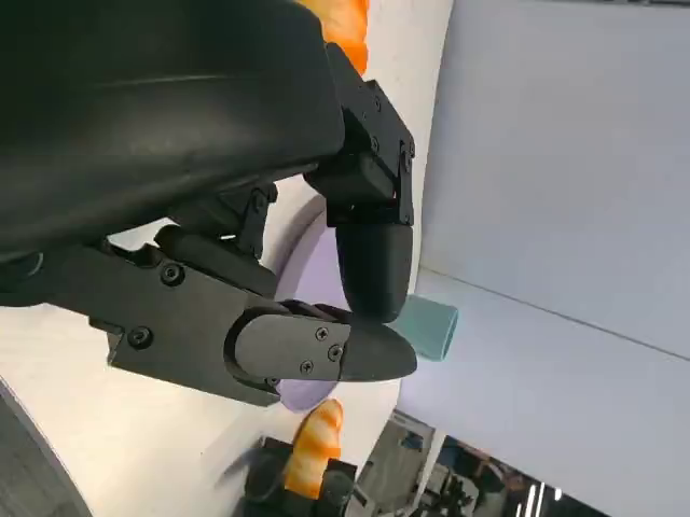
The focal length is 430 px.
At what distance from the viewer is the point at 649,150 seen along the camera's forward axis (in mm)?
454

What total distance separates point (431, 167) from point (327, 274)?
0.957 feet

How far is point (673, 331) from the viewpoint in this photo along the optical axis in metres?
0.524

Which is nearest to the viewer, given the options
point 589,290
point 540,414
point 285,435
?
point 285,435

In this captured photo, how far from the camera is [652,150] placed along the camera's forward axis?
17.80 inches

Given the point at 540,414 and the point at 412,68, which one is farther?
the point at 540,414

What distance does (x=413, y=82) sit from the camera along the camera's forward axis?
0.461 m

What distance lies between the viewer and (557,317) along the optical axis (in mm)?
599

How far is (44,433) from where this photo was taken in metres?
0.182

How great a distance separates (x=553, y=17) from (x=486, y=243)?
288 millimetres

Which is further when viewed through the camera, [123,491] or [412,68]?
[412,68]

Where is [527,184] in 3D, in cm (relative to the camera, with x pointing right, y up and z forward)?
(22.6, 9.7, 54.1)

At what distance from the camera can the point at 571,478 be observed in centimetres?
71.3

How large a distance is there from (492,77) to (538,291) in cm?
29.7

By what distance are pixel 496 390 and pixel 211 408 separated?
0.557 meters

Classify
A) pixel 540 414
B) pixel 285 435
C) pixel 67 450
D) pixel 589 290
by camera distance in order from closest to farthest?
1. pixel 67 450
2. pixel 285 435
3. pixel 589 290
4. pixel 540 414

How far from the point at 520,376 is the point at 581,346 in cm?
11.7

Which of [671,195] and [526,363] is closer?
[671,195]

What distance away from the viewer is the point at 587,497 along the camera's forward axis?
71.3 centimetres

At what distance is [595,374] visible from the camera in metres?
0.606

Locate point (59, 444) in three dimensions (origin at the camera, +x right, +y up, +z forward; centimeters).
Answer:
(-13.3, -8.4, 19.1)

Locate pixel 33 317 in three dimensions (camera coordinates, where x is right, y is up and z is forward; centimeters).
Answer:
(-12.3, -2.2, 16.4)

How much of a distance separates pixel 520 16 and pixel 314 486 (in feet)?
1.771
